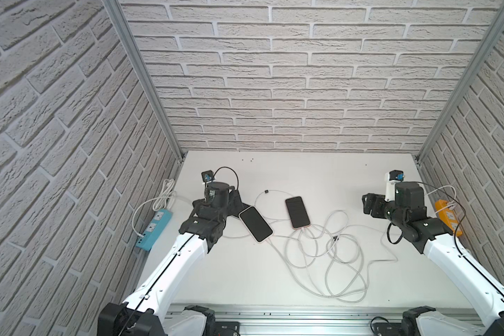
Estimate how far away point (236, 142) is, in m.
1.208
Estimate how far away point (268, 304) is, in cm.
80.9
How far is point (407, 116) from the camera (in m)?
1.094
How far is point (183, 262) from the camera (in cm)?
49.2
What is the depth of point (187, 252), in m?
0.515
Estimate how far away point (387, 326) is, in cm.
76.6
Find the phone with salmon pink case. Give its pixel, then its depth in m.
(299, 217), 0.991 m
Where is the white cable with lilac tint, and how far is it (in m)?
(265, 191), 1.090 m
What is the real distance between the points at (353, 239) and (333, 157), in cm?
44.2
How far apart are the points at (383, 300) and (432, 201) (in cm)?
50.8
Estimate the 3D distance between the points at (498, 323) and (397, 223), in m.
0.290
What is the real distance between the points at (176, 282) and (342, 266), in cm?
58.8
